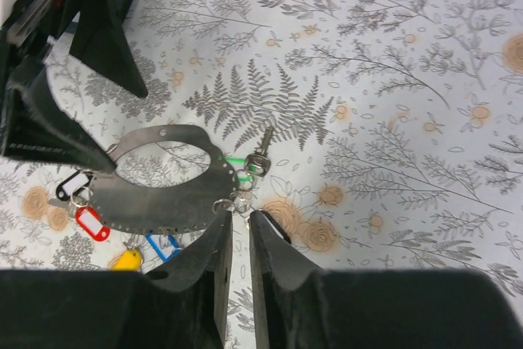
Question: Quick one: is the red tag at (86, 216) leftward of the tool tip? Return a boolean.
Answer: true

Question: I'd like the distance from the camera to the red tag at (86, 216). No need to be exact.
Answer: ~35 cm

